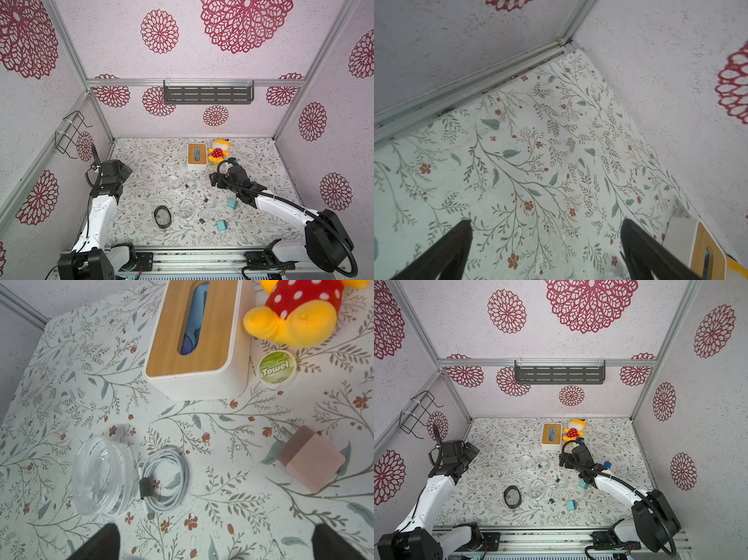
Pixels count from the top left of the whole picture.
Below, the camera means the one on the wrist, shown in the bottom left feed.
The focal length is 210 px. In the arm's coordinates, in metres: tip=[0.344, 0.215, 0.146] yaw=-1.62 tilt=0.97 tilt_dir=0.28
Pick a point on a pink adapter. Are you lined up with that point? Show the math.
Pink adapter: at (309, 458)
Where the gripper would land if lowered vertically: (274, 529)
Gap right in the image ≈ 0.042 m
Gap up in the image ≈ 0.056 m
Image right, in the arm's axes = (cos(yaw), sin(yaw)) = (cos(-1.62), sin(-1.62)) = (-0.049, -0.999)
Image up, in the arm's axes = (-sin(yaw), cos(yaw)) = (0.999, -0.049)
Move = gap right × image right + gap up × image up = 0.042 × (-0.049, -0.999) + 0.056 × (0.999, -0.049) = (0.054, -0.045) m
Goal = tip + move = (0.344, 0.215) + (0.054, -0.045) = (0.398, 0.170) m
Distance to move = √(0.054² + (-0.045)²) = 0.070 m
Lined up (within 0.02 m)? 0.070 ≥ 0.02, so no
